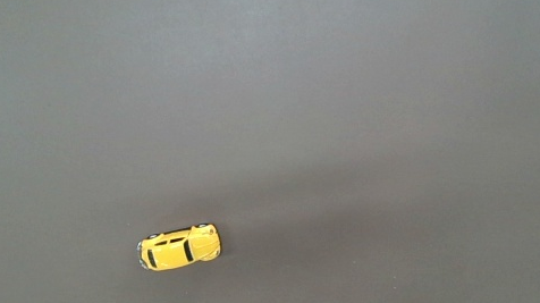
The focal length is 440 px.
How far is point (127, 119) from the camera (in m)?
0.58
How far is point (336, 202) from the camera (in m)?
0.59
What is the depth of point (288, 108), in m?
0.57
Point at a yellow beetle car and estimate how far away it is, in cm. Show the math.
Position in the image: (178, 249)
Endpoints: (138, 256), (219, 239)
Apparent span = sqrt((219 - 138)^2 + (256 - 239)^2) = 83 px
Real span: about 11.1 cm
Depth = focal length * real span / apparent span = 440 * 11.1 / 83 = 58.8 cm
